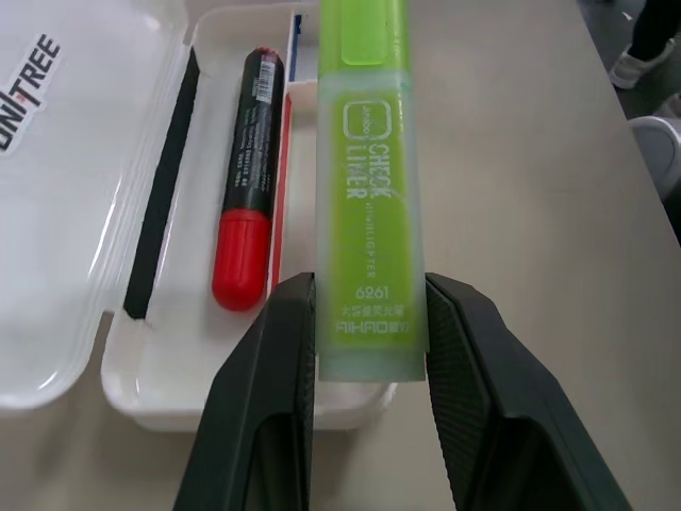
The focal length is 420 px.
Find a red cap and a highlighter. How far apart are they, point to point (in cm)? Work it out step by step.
Red cap: pixel (241, 265), depth ≈ 13.4 cm
Highlighter: pixel (370, 202), depth ≈ 9.7 cm
Difference across the image ≈ 4.2 cm
Depth difference = 13.4 − 9.7 = 3.7 cm
Total distance = √(difference across the image² + depth difference²) = √(4.2² + 3.7²) = 5.6 cm
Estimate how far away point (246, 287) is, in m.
0.132
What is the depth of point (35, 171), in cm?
13.2
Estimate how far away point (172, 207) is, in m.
0.168
